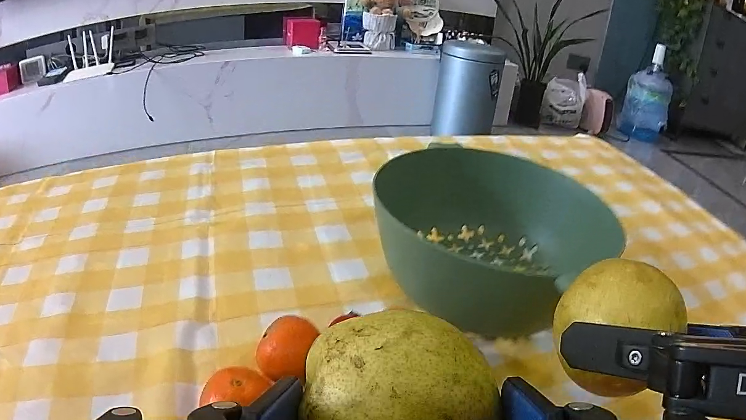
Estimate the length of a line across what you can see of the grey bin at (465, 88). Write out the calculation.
Real size: about 24.5 cm
Opposite edges: (436, 85), (499, 94)
Apparent size = sqrt((499 - 436)^2 + (94 - 85)^2) = 64 px
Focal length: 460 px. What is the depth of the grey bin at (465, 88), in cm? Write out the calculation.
Distance from the camera = focal length * real size / apparent size = 460 * 24.5 / 64 = 176.1 cm
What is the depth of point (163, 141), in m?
1.507
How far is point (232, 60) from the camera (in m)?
1.455
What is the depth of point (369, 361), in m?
0.124
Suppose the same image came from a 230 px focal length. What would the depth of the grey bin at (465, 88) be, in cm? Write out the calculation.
Distance from the camera = focal length * real size / apparent size = 230 * 24.5 / 64 = 88.0 cm
